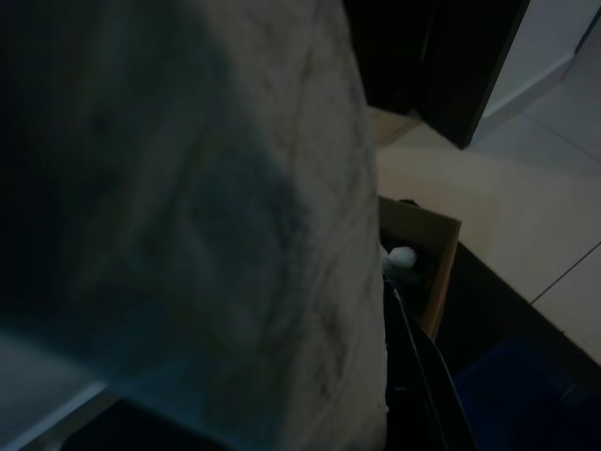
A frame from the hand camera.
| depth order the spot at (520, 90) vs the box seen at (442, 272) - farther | spot at (520, 90) |
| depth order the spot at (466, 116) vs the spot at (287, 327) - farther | spot at (466, 116) |
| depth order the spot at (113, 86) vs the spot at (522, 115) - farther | spot at (522, 115) |
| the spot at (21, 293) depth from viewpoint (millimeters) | 61 |
